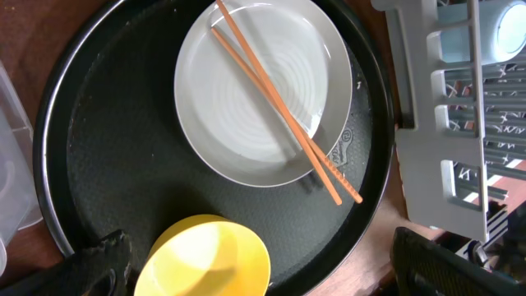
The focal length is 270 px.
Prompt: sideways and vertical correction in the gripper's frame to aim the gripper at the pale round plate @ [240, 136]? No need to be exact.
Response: 2cm to the left and 4cm down

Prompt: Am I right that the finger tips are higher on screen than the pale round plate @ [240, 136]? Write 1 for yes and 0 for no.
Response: 0

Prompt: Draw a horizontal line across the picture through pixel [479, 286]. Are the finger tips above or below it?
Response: above

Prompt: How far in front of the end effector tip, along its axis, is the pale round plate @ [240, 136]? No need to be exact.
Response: approx. 17cm

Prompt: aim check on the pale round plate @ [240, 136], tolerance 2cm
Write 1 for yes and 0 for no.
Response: 0

